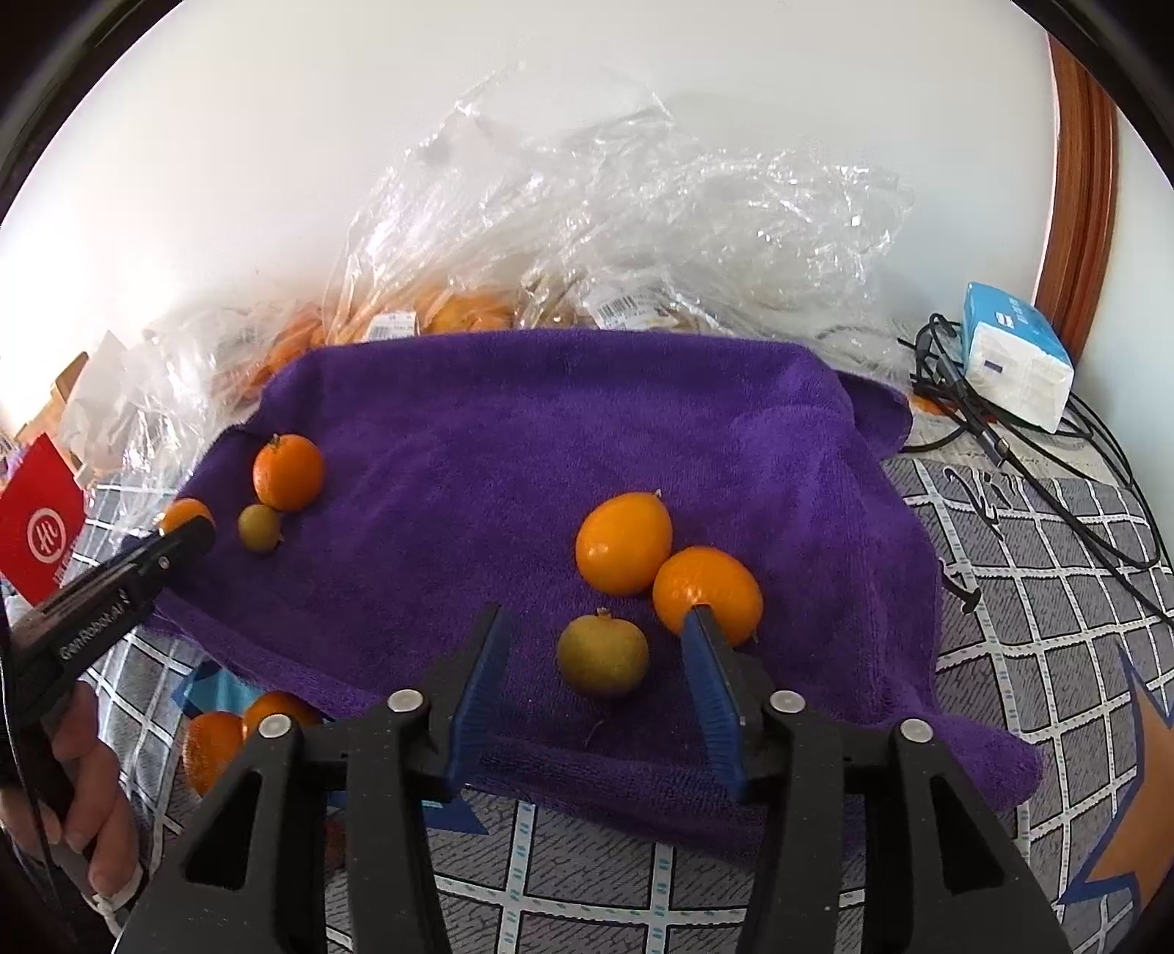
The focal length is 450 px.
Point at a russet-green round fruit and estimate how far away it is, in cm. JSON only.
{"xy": [604, 655], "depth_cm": 12.3}
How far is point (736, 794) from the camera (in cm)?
6.3
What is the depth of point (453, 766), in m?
0.063
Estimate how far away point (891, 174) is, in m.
0.185
